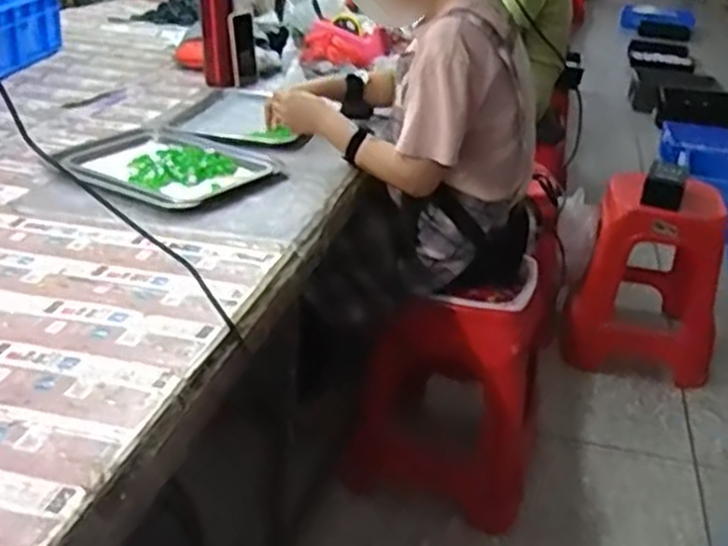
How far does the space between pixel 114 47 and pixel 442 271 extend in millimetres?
1269

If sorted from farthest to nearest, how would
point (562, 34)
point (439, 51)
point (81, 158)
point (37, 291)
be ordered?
point (562, 34)
point (81, 158)
point (439, 51)
point (37, 291)

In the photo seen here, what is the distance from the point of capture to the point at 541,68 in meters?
2.353

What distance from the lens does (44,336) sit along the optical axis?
0.896 meters

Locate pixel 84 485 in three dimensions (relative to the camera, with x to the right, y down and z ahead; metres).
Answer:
(-0.236, 0.181, 0.676)

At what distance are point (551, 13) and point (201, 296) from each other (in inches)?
68.06

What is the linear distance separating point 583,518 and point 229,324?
1.033 meters

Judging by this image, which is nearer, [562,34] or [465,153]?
[465,153]

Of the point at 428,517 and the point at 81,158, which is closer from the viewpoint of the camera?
the point at 81,158

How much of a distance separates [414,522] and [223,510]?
43.4 centimetres

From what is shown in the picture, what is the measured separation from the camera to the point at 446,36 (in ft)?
4.001

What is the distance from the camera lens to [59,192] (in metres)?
1.241

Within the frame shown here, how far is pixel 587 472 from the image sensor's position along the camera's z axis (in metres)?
1.755

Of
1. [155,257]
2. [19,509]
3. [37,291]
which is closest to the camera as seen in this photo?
[19,509]

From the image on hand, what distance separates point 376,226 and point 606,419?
33.76 inches

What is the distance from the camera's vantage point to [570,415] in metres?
1.913

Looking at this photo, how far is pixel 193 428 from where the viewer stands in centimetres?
80.3

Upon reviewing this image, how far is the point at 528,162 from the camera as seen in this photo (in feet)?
4.512

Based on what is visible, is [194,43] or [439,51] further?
[194,43]

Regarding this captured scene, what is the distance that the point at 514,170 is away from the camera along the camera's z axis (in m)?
1.370

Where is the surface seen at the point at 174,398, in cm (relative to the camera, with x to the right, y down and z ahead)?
(-18.9, 12.5, 79.1)

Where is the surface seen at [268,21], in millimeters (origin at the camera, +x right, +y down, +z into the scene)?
(-258, -684, 2141)

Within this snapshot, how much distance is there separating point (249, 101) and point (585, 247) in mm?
959
